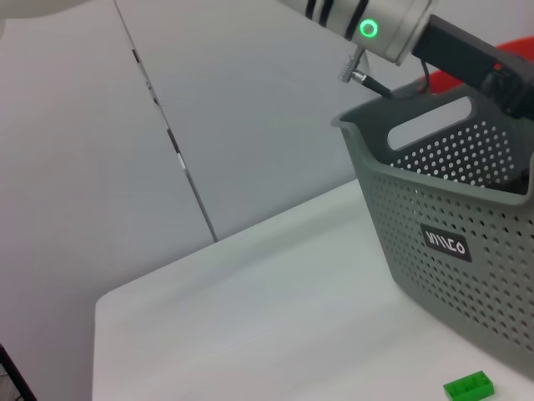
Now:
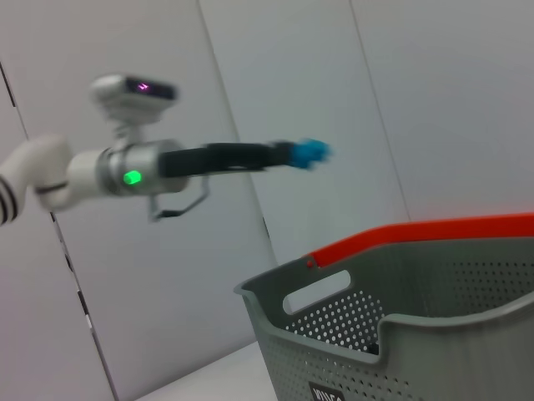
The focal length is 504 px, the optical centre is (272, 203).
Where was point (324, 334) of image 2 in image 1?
[435, 172]
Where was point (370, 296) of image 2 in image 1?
[494, 128]
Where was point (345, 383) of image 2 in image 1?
[470, 226]
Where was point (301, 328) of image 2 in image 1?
[408, 166]
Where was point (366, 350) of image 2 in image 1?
[484, 189]
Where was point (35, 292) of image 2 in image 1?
[127, 130]
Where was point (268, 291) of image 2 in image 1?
[371, 123]
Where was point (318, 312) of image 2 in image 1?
[429, 147]
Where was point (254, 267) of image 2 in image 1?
[351, 101]
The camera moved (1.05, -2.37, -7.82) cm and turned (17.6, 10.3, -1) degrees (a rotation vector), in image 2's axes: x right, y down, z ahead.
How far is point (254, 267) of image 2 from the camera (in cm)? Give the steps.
Match in image 1: (351, 101)
Lens distortion: small
Without the rotation = (351, 101) rotated by (-17.6, -10.3, 1) degrees = (259, 259)
Parallax in y = 259 - 267 = -8 px, too small to triangulate
Depth ≈ 103.2 cm
